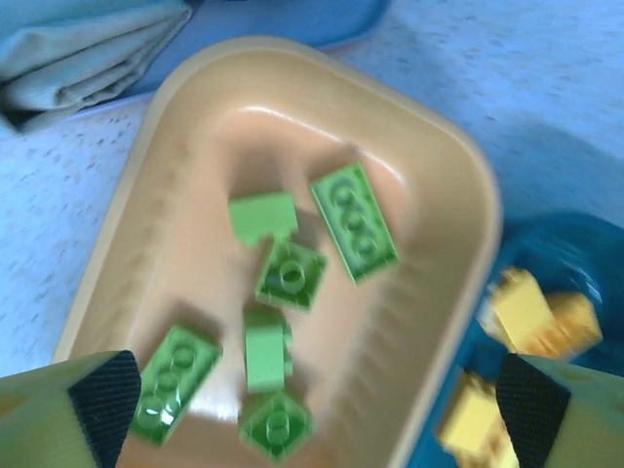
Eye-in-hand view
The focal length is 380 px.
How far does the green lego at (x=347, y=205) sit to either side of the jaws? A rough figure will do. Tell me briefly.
From here, 16 millimetres to the right.
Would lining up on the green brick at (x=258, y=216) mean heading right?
no
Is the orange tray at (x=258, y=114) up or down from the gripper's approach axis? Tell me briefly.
It's up.
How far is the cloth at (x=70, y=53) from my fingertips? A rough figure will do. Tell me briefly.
The fingertips are 163 millimetres from the cloth.
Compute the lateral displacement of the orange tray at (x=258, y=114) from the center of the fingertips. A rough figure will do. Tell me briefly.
Probably 33 millimetres to the left.
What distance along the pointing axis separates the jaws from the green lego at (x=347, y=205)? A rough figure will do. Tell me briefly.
Roughly 133 millimetres.
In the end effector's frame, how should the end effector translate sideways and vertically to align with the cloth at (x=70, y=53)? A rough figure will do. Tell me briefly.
It's 104 millimetres to the left and 69 millimetres up.
